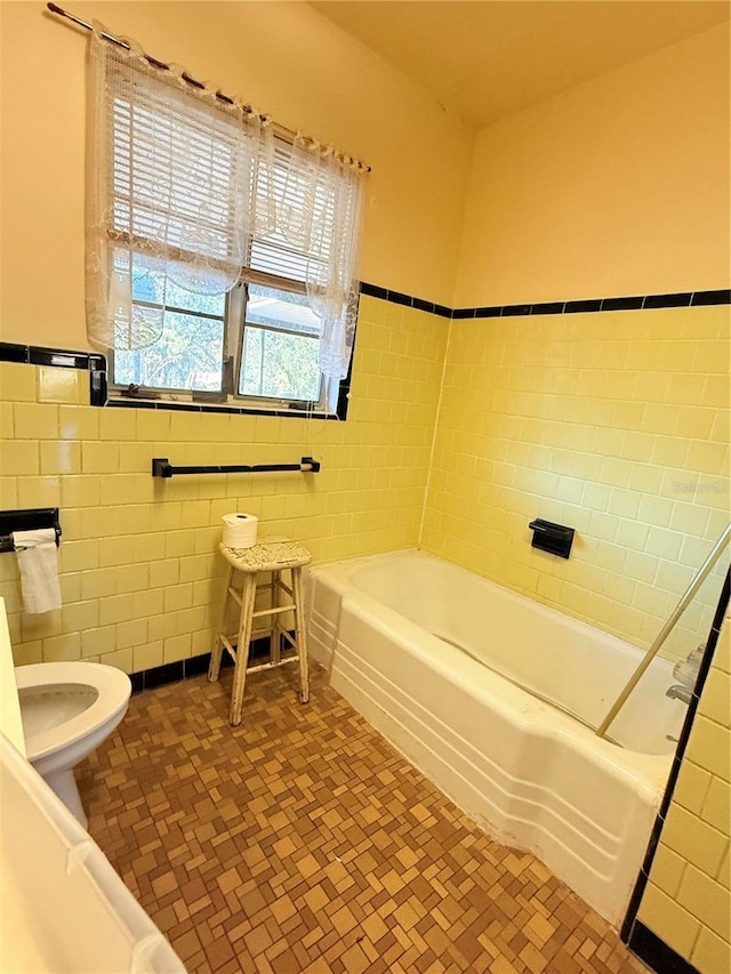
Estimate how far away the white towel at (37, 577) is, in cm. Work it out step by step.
Endpoints: (33, 530), (45, 613)
True span ≈ 28.2 cm
Span in the image = √((45 − 33)² + (613 − 530)²) = 84 px
Focal length ≈ 460 px
Depth = focal length × true span / span in the image = 460 × 28.2 / 84 = 154.4 cm
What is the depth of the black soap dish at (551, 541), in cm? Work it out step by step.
Endpoints: (528, 526), (573, 540)
True span ≈ 22.2 cm
Span in the image = √((573 − 528)² + (540 − 526)²) = 47 px
Depth = focal length × true span / span in the image = 460 × 22.2 / 47 = 217.3 cm
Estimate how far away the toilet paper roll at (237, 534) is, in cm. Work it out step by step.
Endpoints: (239, 513), (239, 550)
True span ≈ 15.4 cm
Span in the image = 550 − 513 = 37 px
Depth = focal length × true span / span in the image = 460 × 15.4 / 37 = 191.5 cm
